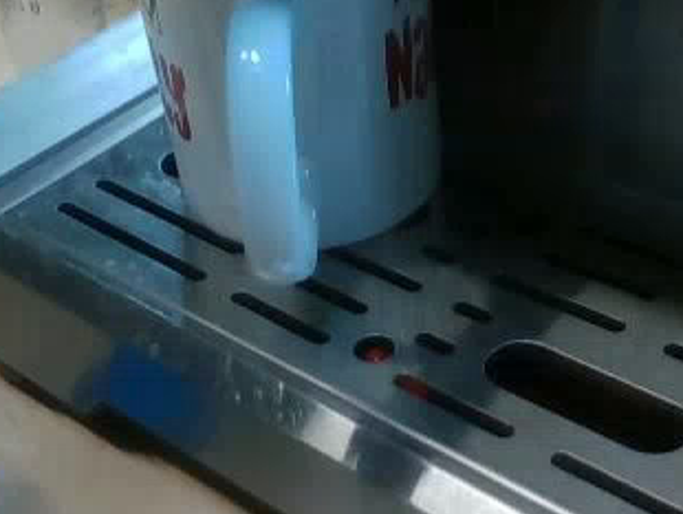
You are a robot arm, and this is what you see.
Measured in 3D, the distance from the spot at 492,102 to the spot at 549,245 is five centimetres.
Measured point to point, the spot at 78,89 and the spot at 36,245 are ten centimetres apart.
The Euclidean distance from the spot at 666,206 to the spot at 225,457 measures fourteen centimetres.
Looking at the spot at 36,245 and the spot at 150,95, what sits nearer the lens is the spot at 36,245.
As for the spot at 78,89 and the spot at 666,206, the farther away is the spot at 78,89.
Looking through the camera, the spot at 549,245 is about thirty-eight centimetres away.
From the viewpoint of this photo, the spot at 492,102 is forty-one centimetres away.
